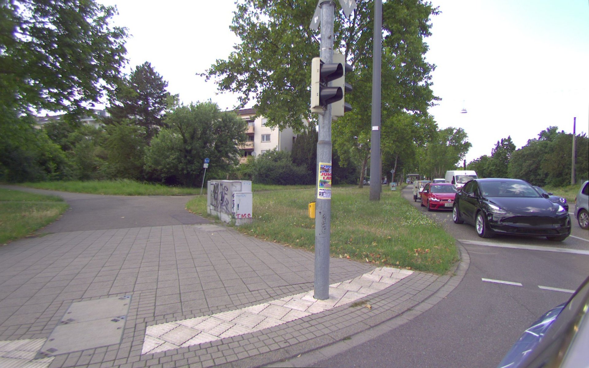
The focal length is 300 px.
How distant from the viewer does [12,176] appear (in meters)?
34.4

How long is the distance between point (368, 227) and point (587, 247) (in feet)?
16.0

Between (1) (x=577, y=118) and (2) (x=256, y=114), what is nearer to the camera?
(2) (x=256, y=114)

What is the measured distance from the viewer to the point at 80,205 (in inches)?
615

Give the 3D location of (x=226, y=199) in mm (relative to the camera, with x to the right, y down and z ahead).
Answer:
(-2223, 622, 10506)

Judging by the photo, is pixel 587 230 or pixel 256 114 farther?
pixel 256 114

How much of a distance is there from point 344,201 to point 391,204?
2.48 metres

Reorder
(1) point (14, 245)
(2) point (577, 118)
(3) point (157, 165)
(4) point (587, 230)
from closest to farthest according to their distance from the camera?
(1) point (14, 245)
(4) point (587, 230)
(3) point (157, 165)
(2) point (577, 118)

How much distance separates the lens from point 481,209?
8801 mm

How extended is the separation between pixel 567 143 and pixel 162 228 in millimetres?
64265

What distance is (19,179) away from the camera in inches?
1308

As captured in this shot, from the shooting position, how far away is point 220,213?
1115 cm

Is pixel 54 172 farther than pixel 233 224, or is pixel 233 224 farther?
pixel 54 172

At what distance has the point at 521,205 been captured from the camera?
7.71 metres

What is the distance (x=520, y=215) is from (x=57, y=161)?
44.8m

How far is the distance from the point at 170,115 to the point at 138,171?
10.5 metres

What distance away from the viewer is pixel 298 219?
31.8 feet

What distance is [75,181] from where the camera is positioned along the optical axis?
88.5 feet

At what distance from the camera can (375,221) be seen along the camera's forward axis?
30.9ft

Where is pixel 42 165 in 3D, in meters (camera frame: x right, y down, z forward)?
(-30.09, -1.71, 36.88)

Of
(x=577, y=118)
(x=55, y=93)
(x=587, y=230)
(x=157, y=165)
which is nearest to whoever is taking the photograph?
(x=587, y=230)

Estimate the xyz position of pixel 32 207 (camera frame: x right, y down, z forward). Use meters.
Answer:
(-10.92, 1.09, 12.88)

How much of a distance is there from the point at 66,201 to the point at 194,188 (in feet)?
38.8
